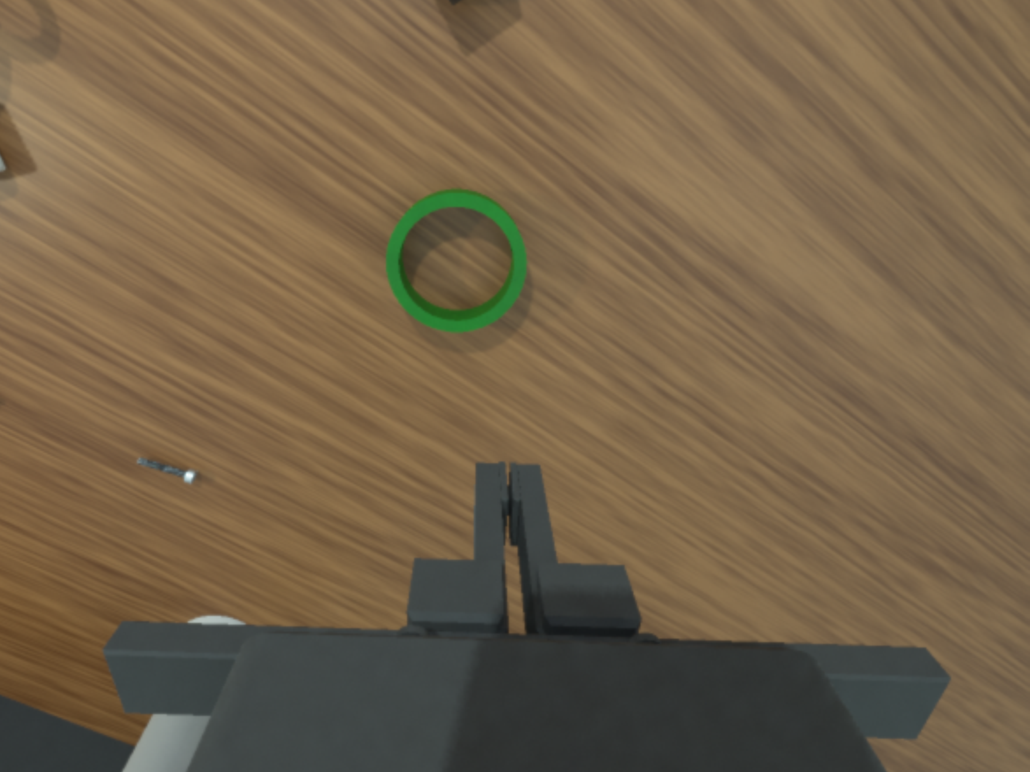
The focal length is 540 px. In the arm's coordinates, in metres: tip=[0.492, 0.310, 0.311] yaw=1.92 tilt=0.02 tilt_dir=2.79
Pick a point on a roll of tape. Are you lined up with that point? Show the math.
Roll of tape: at (448, 314)
Where the gripper would land: (481, 252)
Error right in the picture ≈ -0.022 m
Error up in the picture ≈ -0.042 m
Picture right, in the arm's axes = (cos(yaw), sin(yaw)) = (cos(1.92), sin(1.92)) = (-0.342, 0.940)
Picture up, in the arm's axes = (-sin(yaw), cos(yaw)) = (-0.940, -0.342)
Move = error right × picture right + error up × picture up = -0.022 × (-0.342, 0.940) + (-0.042) × (-0.940, -0.342) = (0.047, -0.006) m
New position = tip + move = (0.492, 0.310) + (0.047, -0.006) = (0.539, 0.304) m
Distance to move = √(0.047² + (-0.006)²) = 0.047 m
Lined up (within 0.02 m)? 0.047 ≥ 0.02, so no
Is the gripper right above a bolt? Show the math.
Bolt: at (167, 469)
Where the gripper would land: (481, 252)
Error right in the picture ≈ -0.247 m
Error up in the picture ≈ -0.182 m
Picture right, in the arm's axes = (cos(yaw), sin(yaw)) = (cos(1.92), sin(1.92)) = (-0.342, 0.940)
Picture up, in the arm's axes = (-sin(yaw), cos(yaw)) = (-0.940, -0.342)
Move = error right × picture right + error up × picture up = -0.247 × (-0.342, 0.940) + (-0.182) × (-0.940, -0.342) = (0.256, -0.170) m
New position = tip + move = (0.492, 0.310) + (0.256, -0.170) = (0.748, 0.140) m
Distance to move = √(0.256² + (-0.170)²) = 0.307 m
Lined up (within 0.02 m)? 0.307 ≥ 0.02, so no
